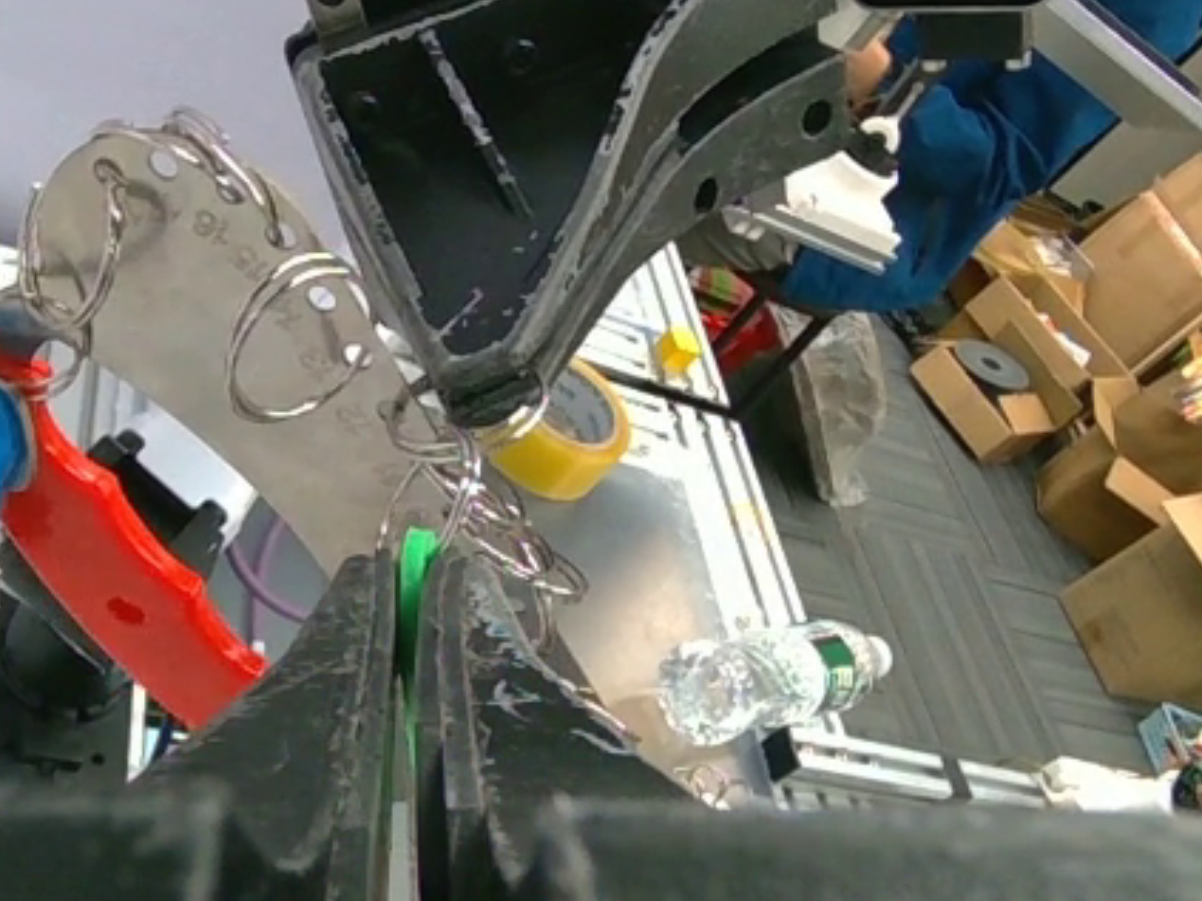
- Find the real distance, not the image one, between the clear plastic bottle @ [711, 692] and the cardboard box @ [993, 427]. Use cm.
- 272.1 cm
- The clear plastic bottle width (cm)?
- 5.8 cm
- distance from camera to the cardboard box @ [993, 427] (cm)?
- 315.8 cm
